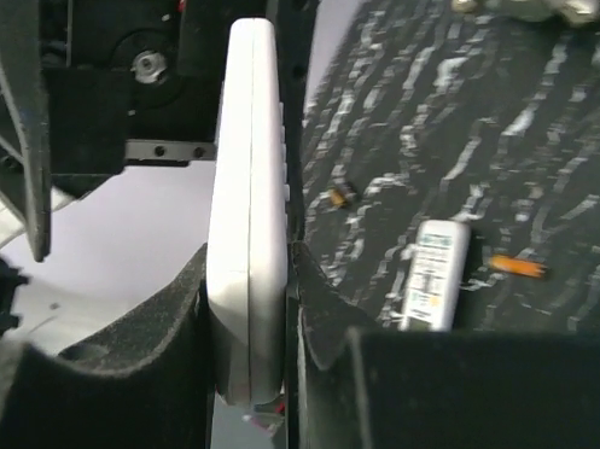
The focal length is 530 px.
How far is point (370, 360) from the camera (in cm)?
3.3
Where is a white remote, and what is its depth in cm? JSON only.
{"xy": [441, 240], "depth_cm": 46.8}
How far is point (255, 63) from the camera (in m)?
0.166
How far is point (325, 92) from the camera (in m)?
0.782
